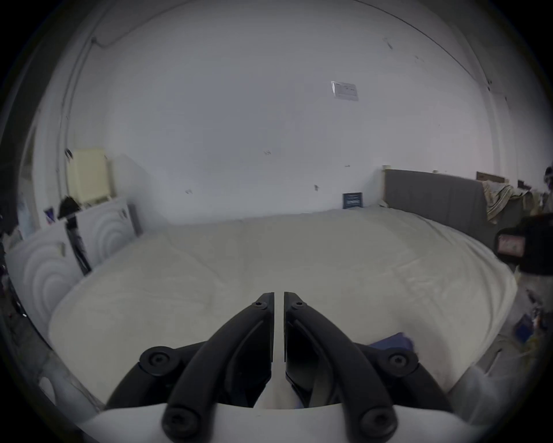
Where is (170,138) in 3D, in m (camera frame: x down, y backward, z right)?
(-0.662, -1.006, -0.837)

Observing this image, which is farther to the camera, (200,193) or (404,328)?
(200,193)

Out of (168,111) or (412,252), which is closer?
(412,252)

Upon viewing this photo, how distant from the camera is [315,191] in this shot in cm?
120.2

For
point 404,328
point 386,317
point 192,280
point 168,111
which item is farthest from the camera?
point 168,111

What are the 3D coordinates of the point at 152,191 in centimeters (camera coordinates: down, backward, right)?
(-26.5, -112.2, -106.3)

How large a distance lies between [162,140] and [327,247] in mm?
1407

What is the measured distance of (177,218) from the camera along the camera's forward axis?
47.48 inches

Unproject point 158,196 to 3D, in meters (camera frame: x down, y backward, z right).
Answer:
(-0.218, -1.141, -1.000)

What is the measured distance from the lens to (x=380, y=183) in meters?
1.203

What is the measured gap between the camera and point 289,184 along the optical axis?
3.863ft

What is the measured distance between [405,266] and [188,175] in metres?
1.402

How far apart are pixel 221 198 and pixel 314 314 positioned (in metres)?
1.208

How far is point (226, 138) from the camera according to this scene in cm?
105.2

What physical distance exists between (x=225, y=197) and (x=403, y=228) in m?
1.166

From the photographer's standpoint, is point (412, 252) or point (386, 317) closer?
point (386, 317)

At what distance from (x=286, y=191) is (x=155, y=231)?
1.052 meters

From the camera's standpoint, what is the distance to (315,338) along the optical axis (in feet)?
0.195

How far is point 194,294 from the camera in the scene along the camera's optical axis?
424 millimetres

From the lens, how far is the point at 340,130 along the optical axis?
42.17 inches

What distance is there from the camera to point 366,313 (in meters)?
0.317

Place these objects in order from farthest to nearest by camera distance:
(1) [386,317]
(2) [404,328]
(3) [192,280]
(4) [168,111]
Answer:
1. (4) [168,111]
2. (3) [192,280]
3. (1) [386,317]
4. (2) [404,328]

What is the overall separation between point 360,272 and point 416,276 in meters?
0.195
